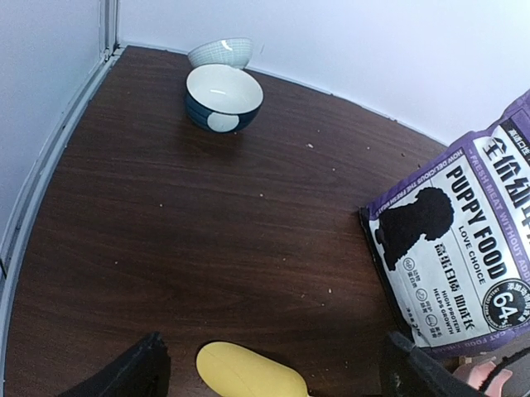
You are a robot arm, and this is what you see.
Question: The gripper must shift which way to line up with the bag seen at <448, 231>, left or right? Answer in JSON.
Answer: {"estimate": "right"}

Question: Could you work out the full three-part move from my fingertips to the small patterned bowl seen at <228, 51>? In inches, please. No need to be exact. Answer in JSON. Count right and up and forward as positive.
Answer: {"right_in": -3, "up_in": 6, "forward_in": 15}

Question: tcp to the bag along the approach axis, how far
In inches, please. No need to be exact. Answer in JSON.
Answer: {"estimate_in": 7}

